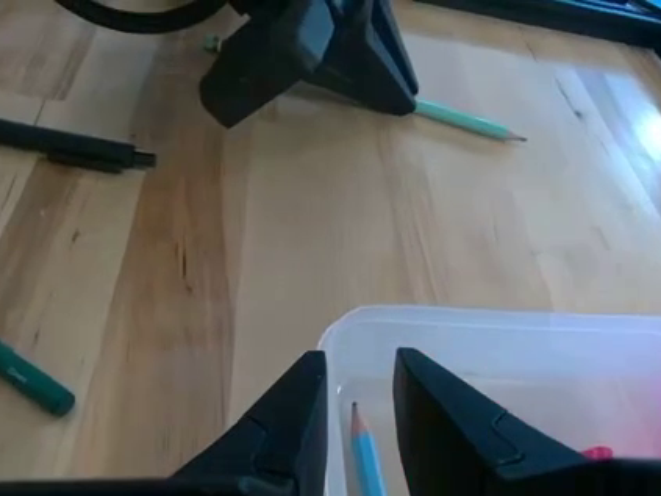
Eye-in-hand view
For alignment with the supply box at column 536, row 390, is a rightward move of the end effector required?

Yes.

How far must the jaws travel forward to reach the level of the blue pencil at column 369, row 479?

~2.6 centimetres.

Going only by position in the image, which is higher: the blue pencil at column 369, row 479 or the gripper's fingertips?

The gripper's fingertips.

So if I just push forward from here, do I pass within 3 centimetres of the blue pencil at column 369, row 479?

No.

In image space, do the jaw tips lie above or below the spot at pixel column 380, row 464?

Above.

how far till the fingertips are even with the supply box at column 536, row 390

~5.8 centimetres.

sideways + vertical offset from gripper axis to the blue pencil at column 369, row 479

0.7 centimetres right / 5.2 centimetres down.

